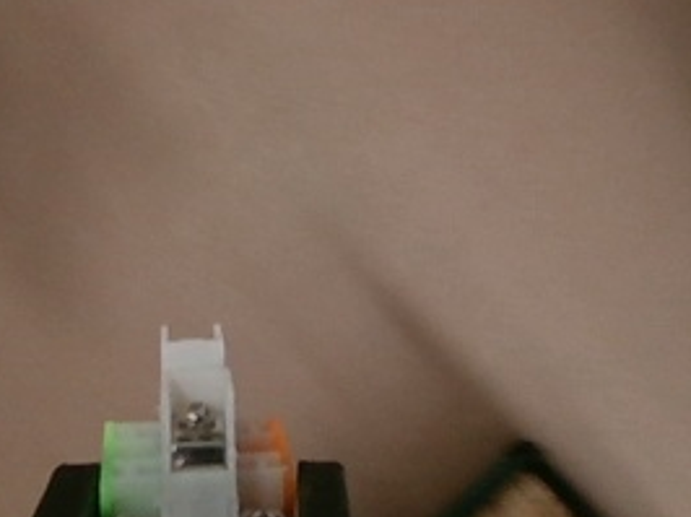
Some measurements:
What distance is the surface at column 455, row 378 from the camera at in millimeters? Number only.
424
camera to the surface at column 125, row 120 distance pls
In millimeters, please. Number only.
366
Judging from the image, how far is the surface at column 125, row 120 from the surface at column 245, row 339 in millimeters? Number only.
98
